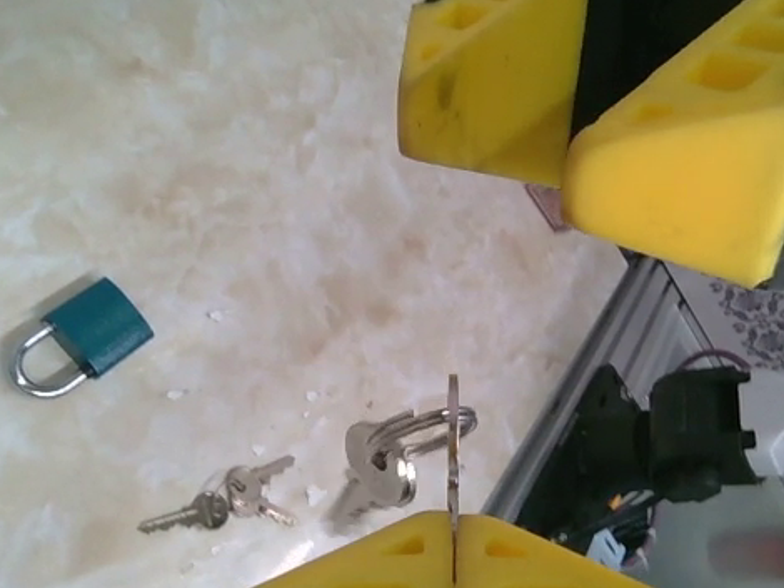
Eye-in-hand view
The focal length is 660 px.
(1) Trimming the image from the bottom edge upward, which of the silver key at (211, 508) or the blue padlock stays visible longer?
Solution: The blue padlock
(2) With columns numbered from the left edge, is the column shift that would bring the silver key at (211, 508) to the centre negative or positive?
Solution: Positive
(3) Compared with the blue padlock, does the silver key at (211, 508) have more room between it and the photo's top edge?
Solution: Yes
